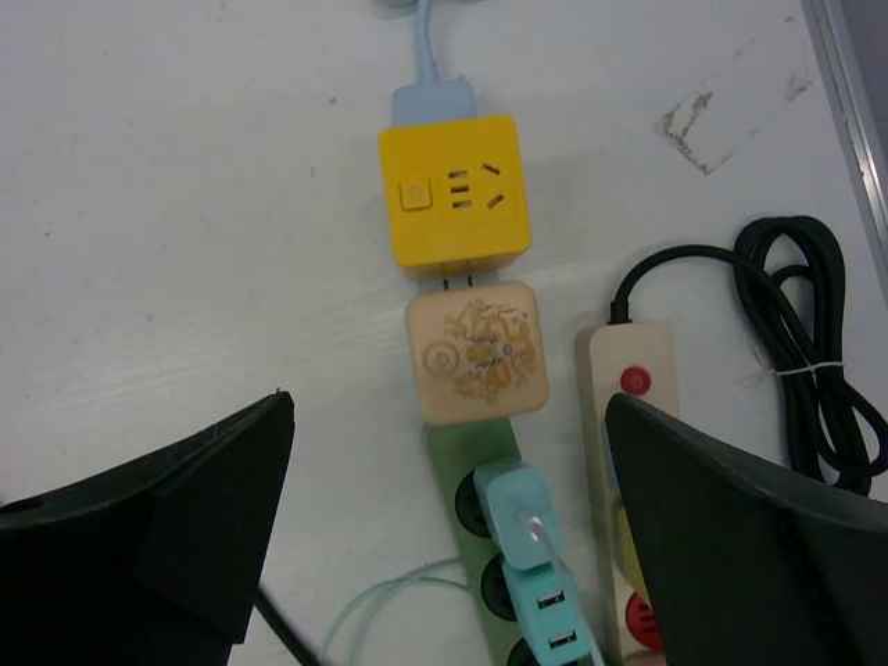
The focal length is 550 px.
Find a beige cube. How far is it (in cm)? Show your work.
Location: (476, 339)
Opposite edges: (468, 289), (487, 418)
Size in pixels = √((487 - 468)² + (418 - 289)²) = 130 px
Actual size ≈ 5.5 cm
Depth = focal length × actual size / size in pixels = 550 × 5.5 / 130 = 23.3 cm
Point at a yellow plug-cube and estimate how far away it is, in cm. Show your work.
Location: (451, 174)
Opposite edges: (389, 206), (524, 187)
Size in pixels = √((524 - 389)² + (206 - 187)²) = 136 px
Actual size ≈ 5.7 cm
Depth = focal length × actual size / size in pixels = 550 × 5.7 / 136 = 23.1 cm
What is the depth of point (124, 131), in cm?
30.7
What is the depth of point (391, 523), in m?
0.312
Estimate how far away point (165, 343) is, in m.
0.308
